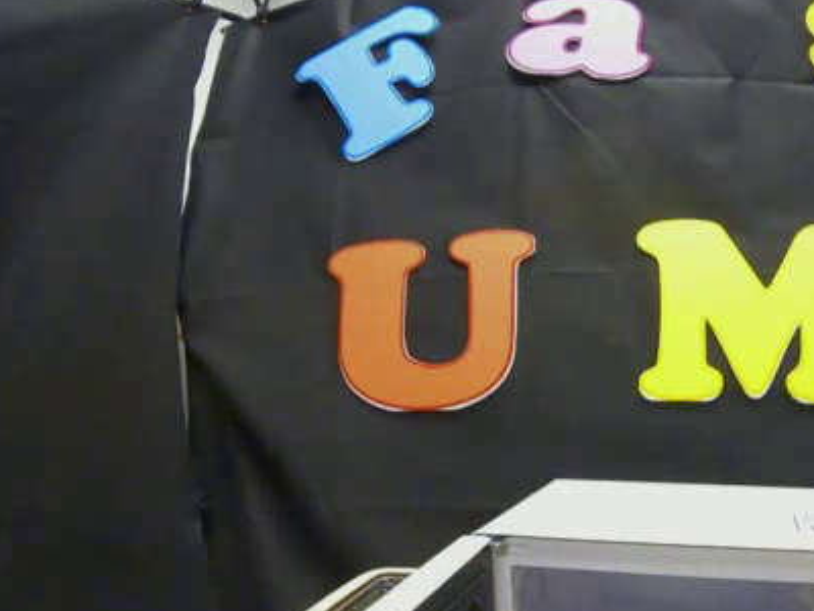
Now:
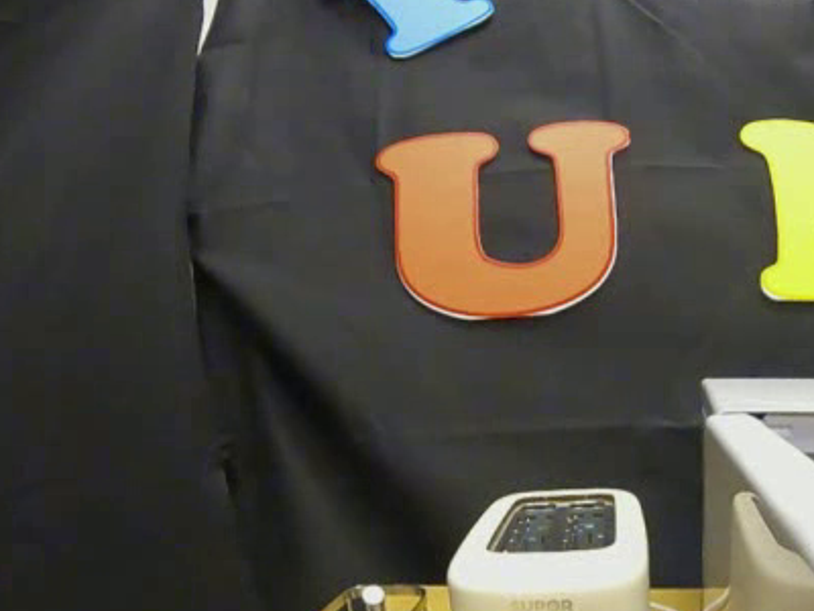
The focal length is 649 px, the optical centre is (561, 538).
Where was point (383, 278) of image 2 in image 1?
[330, 368]
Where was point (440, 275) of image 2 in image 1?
[371, 371]
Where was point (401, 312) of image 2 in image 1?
[342, 400]
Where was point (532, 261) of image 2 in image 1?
[445, 361]
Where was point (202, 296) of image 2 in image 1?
[191, 374]
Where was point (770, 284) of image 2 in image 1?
[647, 385]
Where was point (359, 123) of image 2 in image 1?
[317, 223]
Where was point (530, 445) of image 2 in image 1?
[436, 519]
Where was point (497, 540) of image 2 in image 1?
[339, 608]
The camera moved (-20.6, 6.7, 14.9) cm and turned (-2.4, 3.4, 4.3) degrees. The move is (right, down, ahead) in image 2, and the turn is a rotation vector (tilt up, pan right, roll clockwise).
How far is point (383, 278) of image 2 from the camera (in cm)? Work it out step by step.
Same point in image 1: (330, 368)
Lens distortion: too large to triangulate
Depth by eye ~ 71.5 cm
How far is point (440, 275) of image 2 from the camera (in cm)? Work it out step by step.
Same point in image 1: (371, 371)
Lens distortion: too large to triangulate
Depth by eye ~ 71.8 cm
